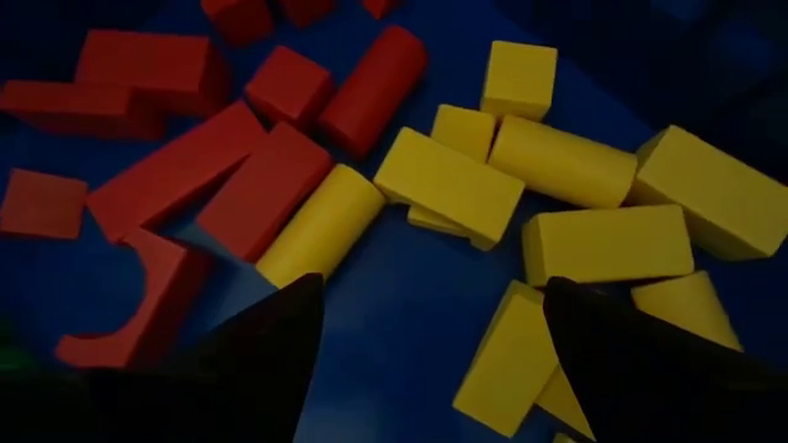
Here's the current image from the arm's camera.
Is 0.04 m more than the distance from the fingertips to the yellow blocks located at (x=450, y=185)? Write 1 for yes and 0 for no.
0

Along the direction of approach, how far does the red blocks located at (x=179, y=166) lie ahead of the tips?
~0.091 m

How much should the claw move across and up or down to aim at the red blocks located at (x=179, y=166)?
0.115 m to the left and 0.014 m up

